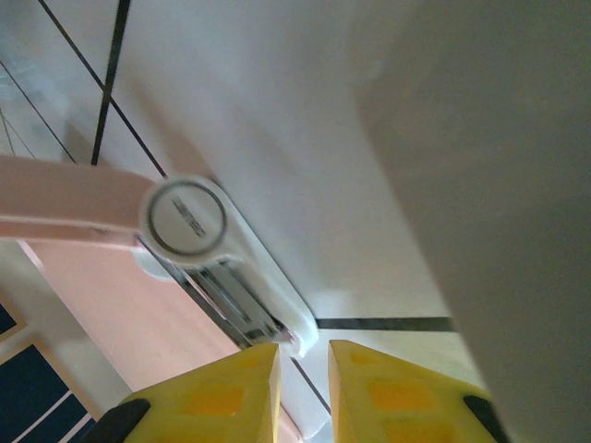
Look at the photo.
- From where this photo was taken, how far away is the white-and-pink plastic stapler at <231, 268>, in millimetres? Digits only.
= 106
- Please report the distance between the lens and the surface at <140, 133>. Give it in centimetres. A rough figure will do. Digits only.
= 12
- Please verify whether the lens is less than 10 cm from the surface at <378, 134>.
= Yes.
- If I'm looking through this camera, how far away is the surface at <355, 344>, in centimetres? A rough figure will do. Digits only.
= 8
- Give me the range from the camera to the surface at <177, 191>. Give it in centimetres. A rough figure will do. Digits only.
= 10
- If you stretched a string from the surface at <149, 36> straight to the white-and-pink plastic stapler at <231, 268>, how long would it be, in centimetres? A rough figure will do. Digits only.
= 6
